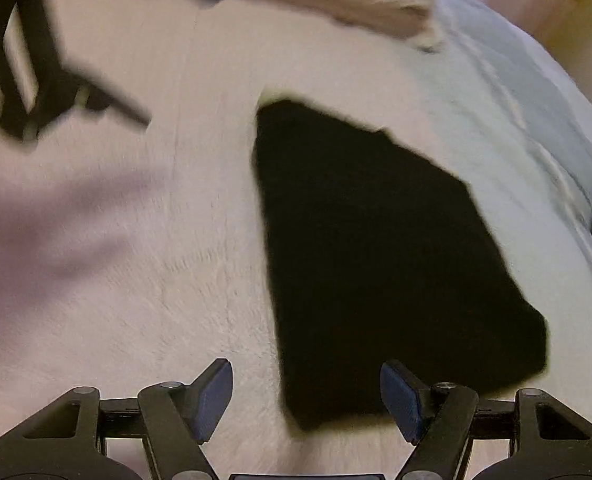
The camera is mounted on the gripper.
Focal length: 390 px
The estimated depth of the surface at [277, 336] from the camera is 0.256m.
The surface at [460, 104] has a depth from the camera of 0.567m.
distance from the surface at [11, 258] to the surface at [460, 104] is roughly 0.615m
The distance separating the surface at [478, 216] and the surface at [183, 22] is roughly 0.425m.
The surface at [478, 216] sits 0.413m from the camera.
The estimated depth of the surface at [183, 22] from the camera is 0.432m.
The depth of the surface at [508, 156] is 0.536m.
